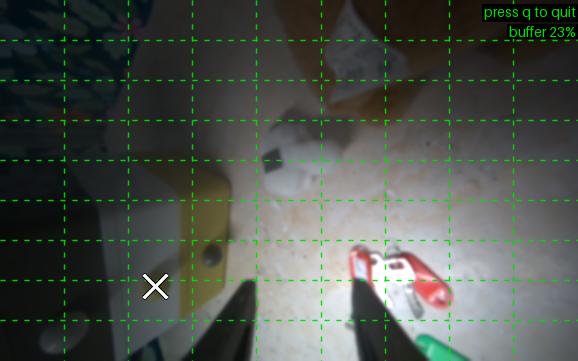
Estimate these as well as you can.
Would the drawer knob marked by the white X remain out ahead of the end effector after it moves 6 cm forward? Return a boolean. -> true
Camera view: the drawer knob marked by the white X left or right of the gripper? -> left
